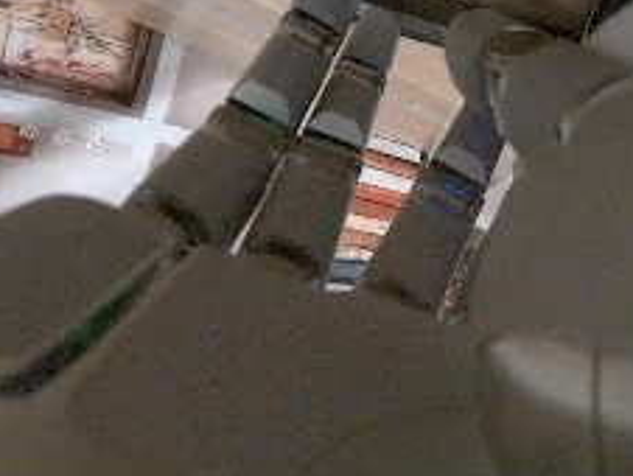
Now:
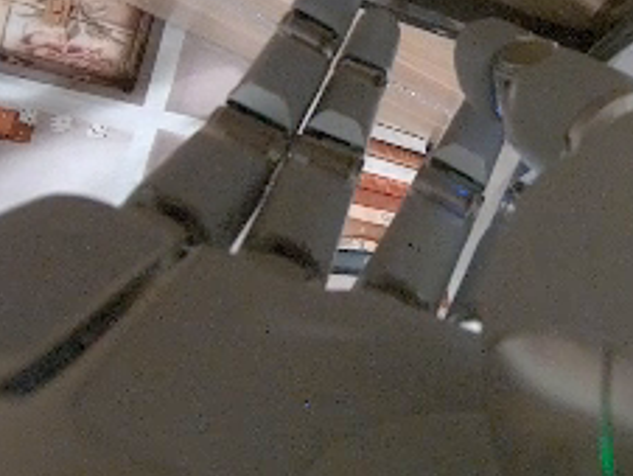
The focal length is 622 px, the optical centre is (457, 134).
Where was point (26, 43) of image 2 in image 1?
[26, 58]
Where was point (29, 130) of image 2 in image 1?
[29, 144]
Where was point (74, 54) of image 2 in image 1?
[73, 68]
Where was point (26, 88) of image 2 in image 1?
[26, 102]
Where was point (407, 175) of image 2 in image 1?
[405, 184]
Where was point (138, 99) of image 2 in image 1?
[138, 112]
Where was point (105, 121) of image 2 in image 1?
[104, 135]
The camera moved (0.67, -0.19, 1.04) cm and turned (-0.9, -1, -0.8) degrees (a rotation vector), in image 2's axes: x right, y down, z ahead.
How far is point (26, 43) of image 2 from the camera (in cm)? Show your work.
In image 1: (26, 58)
Lens distortion: small, but non-square pixels can throw off triangulation
Estimated depth ~ 52.9 cm
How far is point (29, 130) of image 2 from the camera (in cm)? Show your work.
In image 1: (29, 144)
Lens distortion: small
With the camera's turn undone = (29, 144) rotated by (0.9, 1, 0.8) degrees = (45, 128)
Disparity in x = 45 - 29 = 16 px
Pixels from centre = 45 - 457 = -412 px
Depth = (focal length * move right - pixels from centre * move ahead) / disparity = (622 * 0.67 - (-412) * 1.04) / 16 = (416.74 - (-428.48)) / 16 = 845.22 / 16 = 52.8 cm
